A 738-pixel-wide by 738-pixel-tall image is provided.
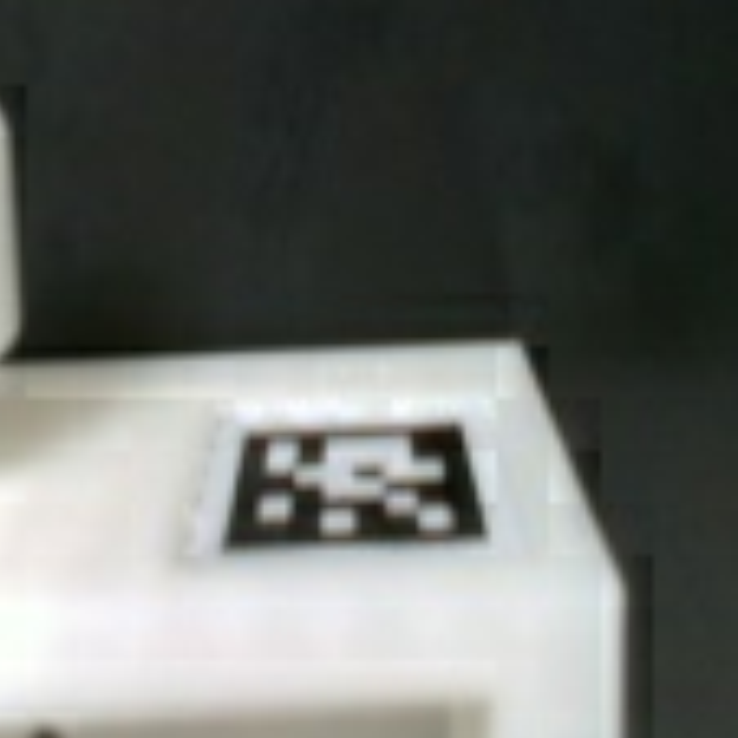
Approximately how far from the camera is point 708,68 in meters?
0.107

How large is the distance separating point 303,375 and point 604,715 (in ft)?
0.147

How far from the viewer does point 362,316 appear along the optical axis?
0.365 feet

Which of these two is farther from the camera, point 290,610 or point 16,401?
point 16,401

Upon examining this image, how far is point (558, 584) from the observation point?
0.226 feet

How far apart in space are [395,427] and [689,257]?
0.124 ft

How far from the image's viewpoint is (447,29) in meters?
0.106

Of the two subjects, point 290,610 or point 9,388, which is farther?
point 9,388

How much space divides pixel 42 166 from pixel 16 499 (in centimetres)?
3.2

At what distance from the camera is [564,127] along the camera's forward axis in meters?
0.108

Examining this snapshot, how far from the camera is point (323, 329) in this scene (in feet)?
0.366

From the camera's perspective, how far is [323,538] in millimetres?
76

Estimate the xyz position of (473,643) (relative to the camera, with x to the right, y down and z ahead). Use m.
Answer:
(0.007, 0.010, 0.069)

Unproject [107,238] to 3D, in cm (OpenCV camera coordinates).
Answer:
(-2.8, -0.8, 11.0)

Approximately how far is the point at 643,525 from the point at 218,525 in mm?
56

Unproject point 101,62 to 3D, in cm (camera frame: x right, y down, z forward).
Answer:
(-2.8, -1.8, 10.6)

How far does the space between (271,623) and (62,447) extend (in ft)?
0.102

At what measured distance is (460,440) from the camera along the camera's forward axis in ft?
0.297

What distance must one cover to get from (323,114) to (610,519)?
0.133ft

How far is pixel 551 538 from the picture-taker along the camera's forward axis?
0.075m

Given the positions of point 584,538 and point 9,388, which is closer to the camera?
point 584,538

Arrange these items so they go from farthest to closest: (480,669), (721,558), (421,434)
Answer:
(721,558) → (421,434) → (480,669)

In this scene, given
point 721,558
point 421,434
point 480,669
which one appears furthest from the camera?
point 721,558
